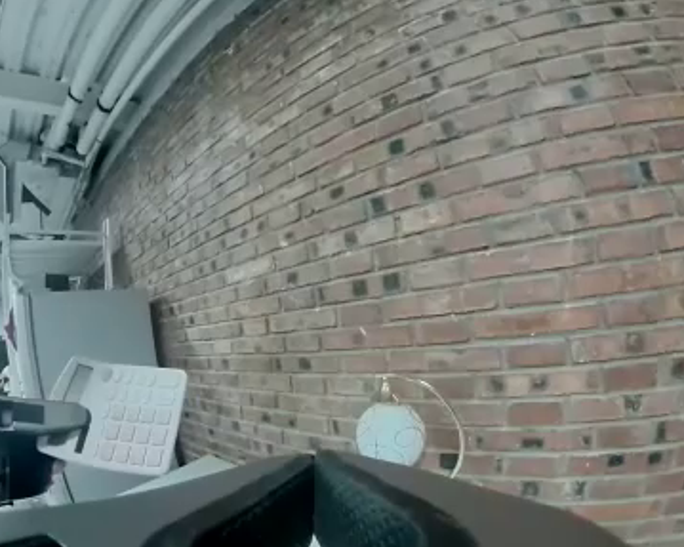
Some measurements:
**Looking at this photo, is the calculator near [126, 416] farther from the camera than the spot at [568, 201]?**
No

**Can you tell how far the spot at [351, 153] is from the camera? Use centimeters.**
68.7 centimeters

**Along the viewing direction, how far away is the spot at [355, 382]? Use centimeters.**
66.4 centimeters

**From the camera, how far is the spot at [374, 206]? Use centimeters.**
65.3 centimeters

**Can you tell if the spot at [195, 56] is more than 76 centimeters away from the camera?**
Yes

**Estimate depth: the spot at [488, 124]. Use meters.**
0.527 meters

